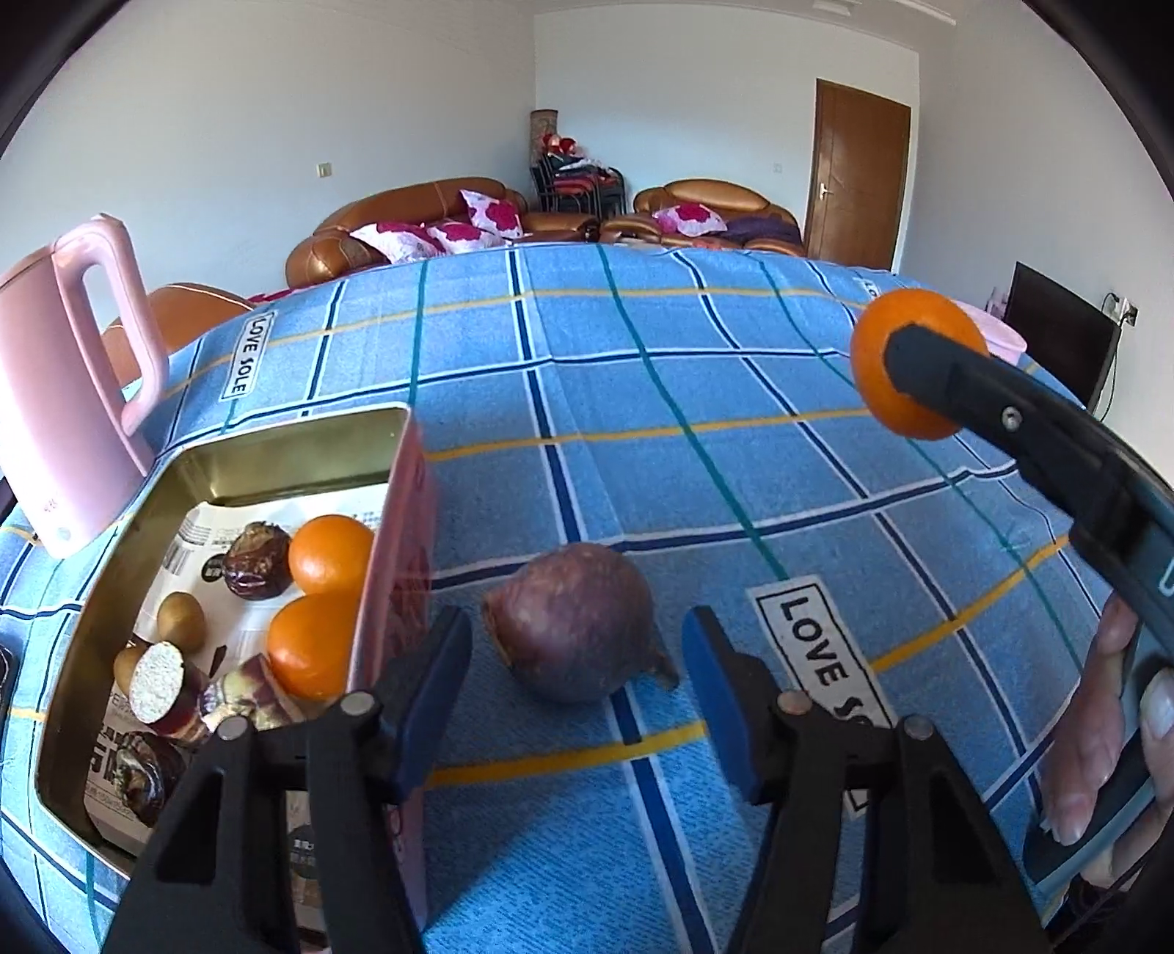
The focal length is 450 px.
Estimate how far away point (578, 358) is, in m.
0.29
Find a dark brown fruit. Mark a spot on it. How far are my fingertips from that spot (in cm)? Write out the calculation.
Where the fingertips would meet: at (573, 618), depth ≈ 13.1 cm
Dark brown fruit: at (569, 624), depth ≈ 11.5 cm
Ahead = object depth - fingertip depth = 11.5 - 13.1 = -1.6 cm
Right of the fingertips ≈ -0.1 cm
Down from the fingertips ≈ -0.3 cm
Distance = √(ahead² + right² + down²) = √((-1.6)² + (-0.1)² + (-0.3)²) = 1.6 cm
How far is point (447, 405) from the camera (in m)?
0.26
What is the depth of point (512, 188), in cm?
320.4
